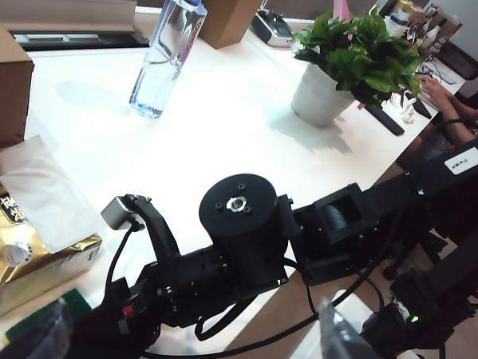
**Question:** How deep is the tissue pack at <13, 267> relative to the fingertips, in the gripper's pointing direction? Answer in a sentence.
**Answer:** Moving straight along its axis, the tool tip reaches the level of the tissue pack at <13, 267> after 6.7 in.

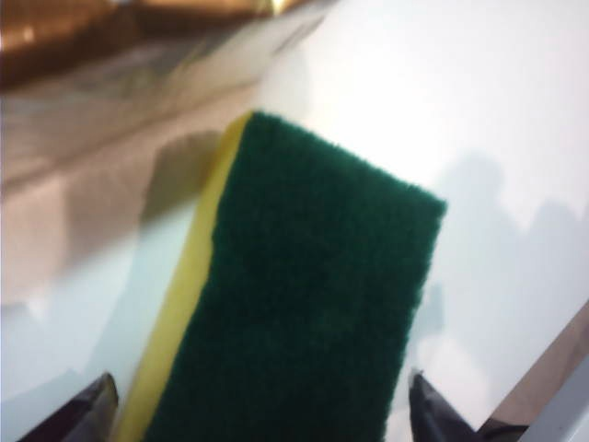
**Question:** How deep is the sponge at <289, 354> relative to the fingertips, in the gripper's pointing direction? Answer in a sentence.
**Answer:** Moving straight along its axis, the tool tip reaches the level of the sponge at <289, 354> after 0.5 in.

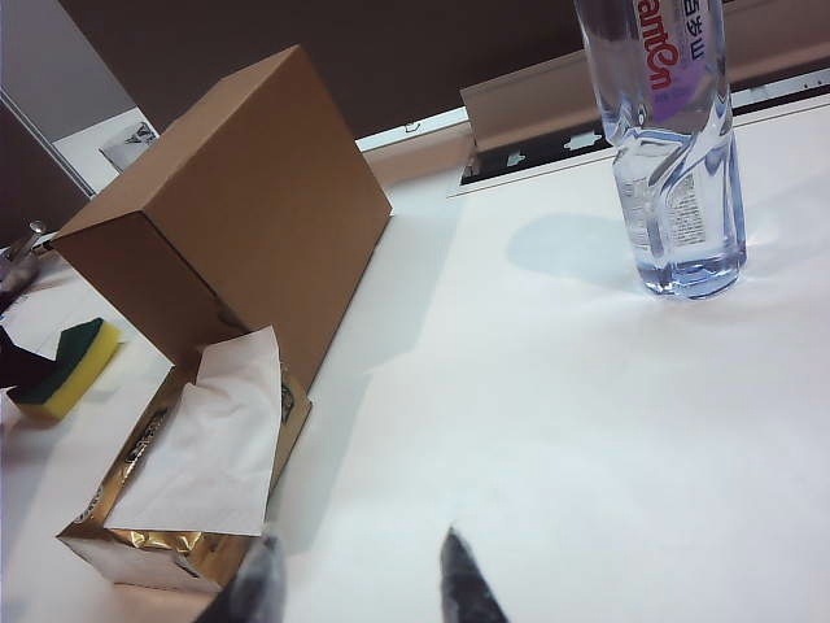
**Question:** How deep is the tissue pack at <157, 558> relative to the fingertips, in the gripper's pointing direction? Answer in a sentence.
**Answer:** Moving straight along its axis, the tool tip reaches the level of the tissue pack at <157, 558> after 5.4 in.

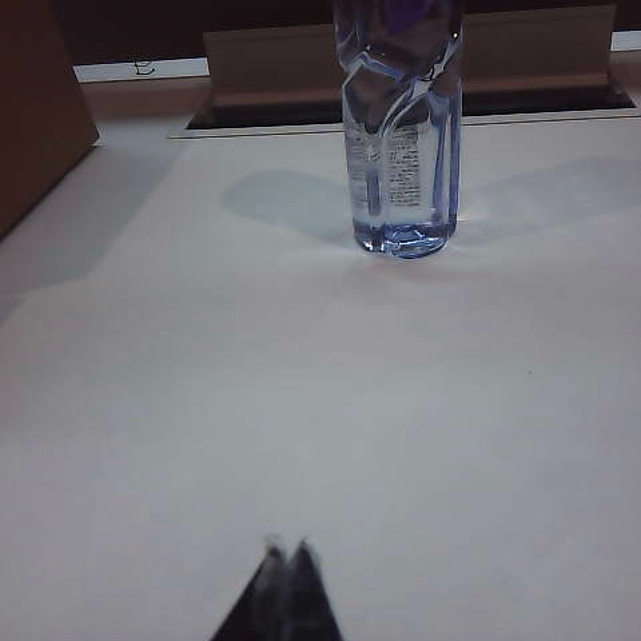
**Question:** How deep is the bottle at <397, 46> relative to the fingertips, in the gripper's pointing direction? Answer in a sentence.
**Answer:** Moving straight along its axis, the tool tip reaches the level of the bottle at <397, 46> after 9.4 in.

